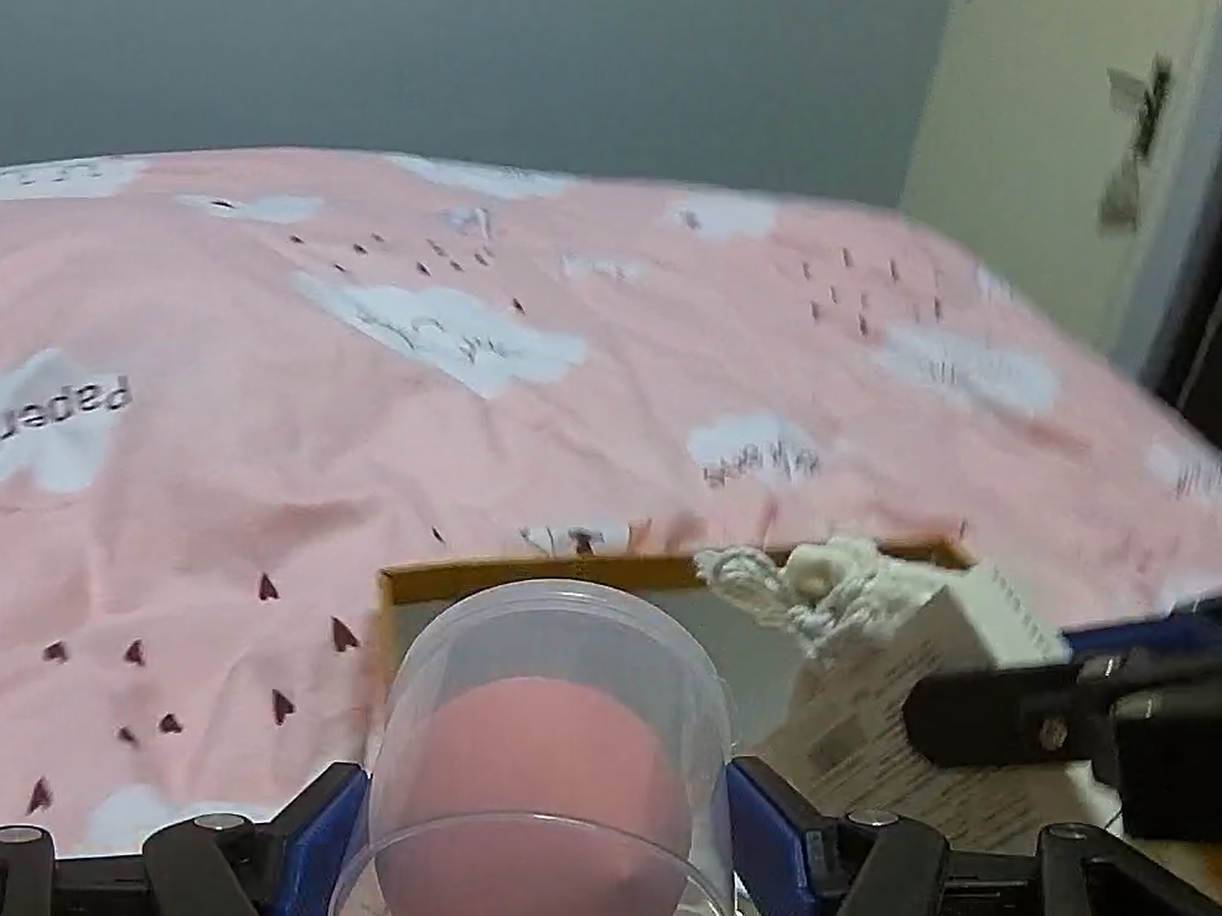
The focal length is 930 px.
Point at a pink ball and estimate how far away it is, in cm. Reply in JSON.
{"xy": [511, 904], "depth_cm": 10.7}
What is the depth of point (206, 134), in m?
1.723
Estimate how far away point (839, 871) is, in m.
0.100
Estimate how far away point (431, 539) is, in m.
0.464
